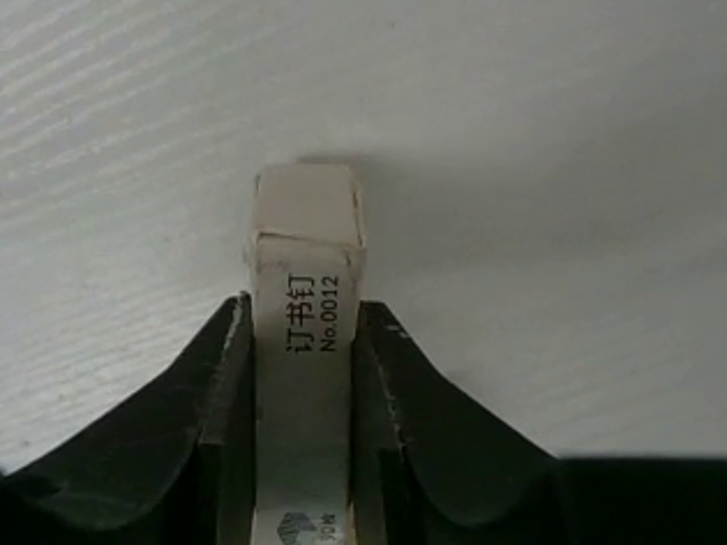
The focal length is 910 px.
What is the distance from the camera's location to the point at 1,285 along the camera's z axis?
0.158m

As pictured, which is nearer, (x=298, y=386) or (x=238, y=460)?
(x=238, y=460)

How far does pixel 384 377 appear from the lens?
0.358 feet

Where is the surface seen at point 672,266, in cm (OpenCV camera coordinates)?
(5.4, -0.1, 16.3)

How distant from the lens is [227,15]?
0.141 meters

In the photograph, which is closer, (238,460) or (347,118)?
(238,460)

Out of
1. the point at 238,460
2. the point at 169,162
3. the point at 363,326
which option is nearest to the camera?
the point at 238,460

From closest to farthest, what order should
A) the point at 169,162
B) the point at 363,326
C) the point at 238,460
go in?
1. the point at 238,460
2. the point at 363,326
3. the point at 169,162

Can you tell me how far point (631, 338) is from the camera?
0.551 feet

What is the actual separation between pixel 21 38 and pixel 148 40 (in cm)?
2.1

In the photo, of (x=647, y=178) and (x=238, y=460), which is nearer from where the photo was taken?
(x=238, y=460)

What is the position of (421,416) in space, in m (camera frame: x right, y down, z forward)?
(0.006, 0.015, 0.096)

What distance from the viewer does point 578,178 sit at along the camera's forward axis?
0.510 ft

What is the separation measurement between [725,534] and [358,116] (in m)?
0.122

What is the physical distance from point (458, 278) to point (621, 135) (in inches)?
1.44

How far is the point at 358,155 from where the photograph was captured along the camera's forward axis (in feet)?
0.498

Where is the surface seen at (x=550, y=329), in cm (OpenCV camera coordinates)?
(3.3, 1.0, 16.6)

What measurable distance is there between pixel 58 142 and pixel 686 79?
104 millimetres

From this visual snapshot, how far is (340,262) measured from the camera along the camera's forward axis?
0.128 meters

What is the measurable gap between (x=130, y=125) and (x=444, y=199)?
54mm

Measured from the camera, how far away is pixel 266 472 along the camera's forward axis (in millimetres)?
139

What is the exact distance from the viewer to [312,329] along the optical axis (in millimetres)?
132
